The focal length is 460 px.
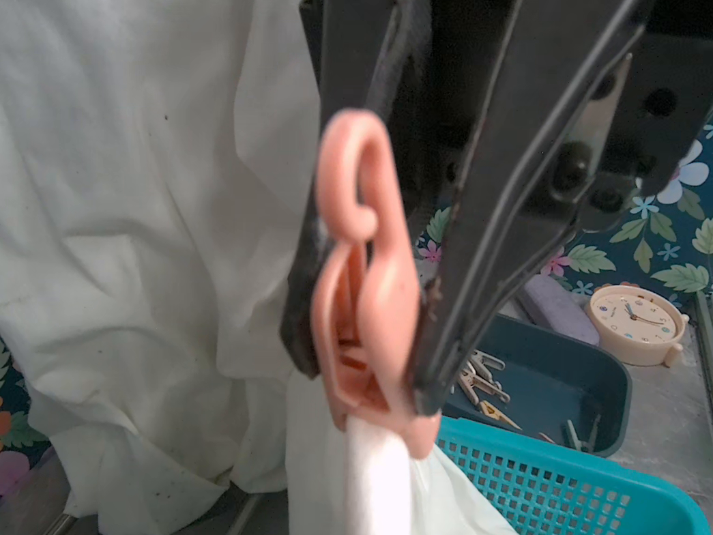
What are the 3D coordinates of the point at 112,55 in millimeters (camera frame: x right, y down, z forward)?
(-114, -92, 237)

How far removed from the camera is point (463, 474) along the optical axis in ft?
1.284

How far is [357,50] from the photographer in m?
0.089

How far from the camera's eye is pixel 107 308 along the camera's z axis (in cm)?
29.2

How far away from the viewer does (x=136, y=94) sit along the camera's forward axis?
9.53 inches

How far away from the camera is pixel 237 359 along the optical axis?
1.144 ft

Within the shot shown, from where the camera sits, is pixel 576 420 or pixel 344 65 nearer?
pixel 344 65

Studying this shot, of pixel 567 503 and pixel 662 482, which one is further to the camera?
pixel 567 503

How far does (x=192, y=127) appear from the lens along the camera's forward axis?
0.814 feet

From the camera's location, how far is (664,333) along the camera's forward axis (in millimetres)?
597

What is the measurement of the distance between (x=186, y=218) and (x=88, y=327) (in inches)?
3.73

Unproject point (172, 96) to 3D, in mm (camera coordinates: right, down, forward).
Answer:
(-89, -76, 240)

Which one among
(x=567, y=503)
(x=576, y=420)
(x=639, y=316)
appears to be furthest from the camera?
(x=639, y=316)

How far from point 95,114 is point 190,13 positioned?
0.073 metres

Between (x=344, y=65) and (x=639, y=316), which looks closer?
(x=344, y=65)

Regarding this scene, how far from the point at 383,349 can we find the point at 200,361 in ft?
0.969

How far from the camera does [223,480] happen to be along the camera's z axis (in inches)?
16.09

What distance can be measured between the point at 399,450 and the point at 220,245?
0.765ft

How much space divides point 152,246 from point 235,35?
121 millimetres

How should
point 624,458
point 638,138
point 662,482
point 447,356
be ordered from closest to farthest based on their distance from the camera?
point 447,356
point 638,138
point 662,482
point 624,458

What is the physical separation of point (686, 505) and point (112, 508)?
1.570 ft

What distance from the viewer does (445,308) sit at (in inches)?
2.79

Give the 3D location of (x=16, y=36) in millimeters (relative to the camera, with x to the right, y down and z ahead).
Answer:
(-166, -105, 251)
